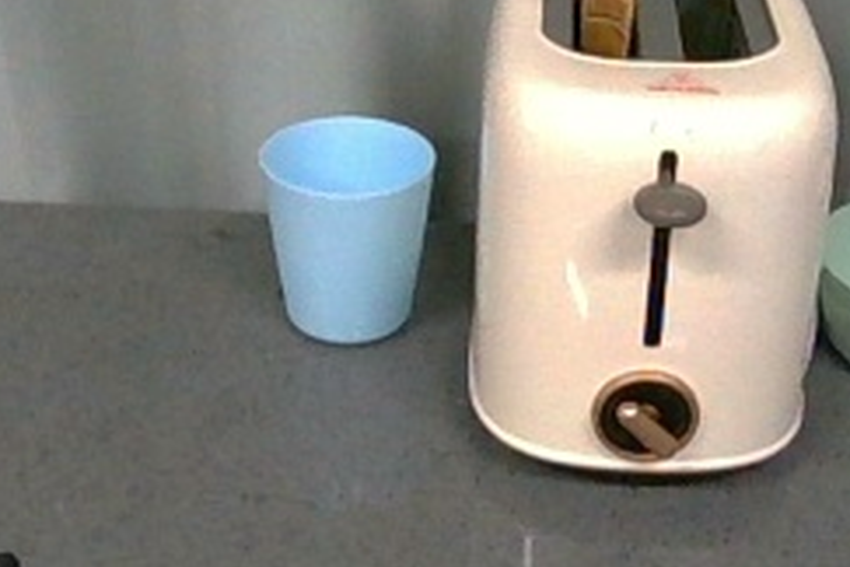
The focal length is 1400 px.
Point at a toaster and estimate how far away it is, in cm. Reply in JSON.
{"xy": [659, 180], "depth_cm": 47.9}
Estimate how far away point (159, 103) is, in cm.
74.3
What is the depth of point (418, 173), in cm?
61.0
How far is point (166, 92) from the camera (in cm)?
74.0
